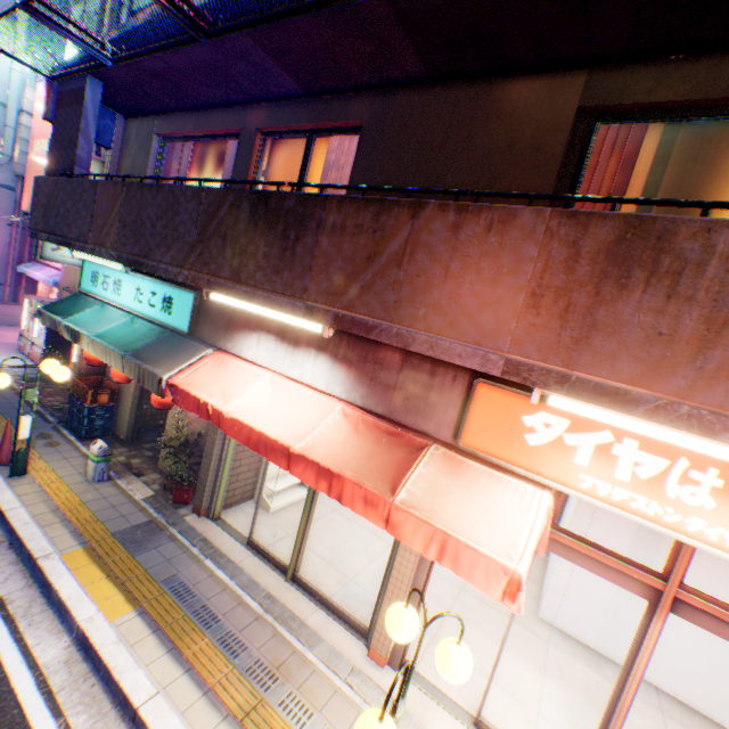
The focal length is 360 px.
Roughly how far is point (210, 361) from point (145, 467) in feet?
13.0

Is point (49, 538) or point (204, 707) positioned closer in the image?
point (204, 707)

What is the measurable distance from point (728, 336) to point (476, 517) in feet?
7.51

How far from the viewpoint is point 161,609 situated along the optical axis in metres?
4.76

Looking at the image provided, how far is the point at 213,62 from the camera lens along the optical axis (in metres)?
5.18

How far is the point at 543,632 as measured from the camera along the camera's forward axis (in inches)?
242

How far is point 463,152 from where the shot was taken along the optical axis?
13.9ft

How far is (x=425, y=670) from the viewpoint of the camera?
16.1 feet

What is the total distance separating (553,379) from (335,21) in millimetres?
4295

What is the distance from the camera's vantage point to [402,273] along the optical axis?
3.12 m

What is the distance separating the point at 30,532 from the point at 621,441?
25.6 ft

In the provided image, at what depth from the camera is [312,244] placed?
3641mm

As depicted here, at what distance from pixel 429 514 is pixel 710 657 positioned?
5569 millimetres

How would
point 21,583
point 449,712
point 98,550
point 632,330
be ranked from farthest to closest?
point 98,550, point 21,583, point 449,712, point 632,330

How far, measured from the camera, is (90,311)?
25.2ft

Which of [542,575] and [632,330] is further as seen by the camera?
[542,575]

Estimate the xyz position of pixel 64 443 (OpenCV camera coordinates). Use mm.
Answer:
(-6613, 1744, 8031)

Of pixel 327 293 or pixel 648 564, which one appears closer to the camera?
pixel 327 293

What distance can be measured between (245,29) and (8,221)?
17711 millimetres

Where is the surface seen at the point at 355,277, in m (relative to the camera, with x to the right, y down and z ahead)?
(-0.08, -0.80, 3.37)

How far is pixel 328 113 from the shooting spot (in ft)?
17.2

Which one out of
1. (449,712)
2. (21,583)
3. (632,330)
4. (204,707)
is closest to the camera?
(632,330)

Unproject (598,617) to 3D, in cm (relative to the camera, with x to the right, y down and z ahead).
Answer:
(384, 416, 598)
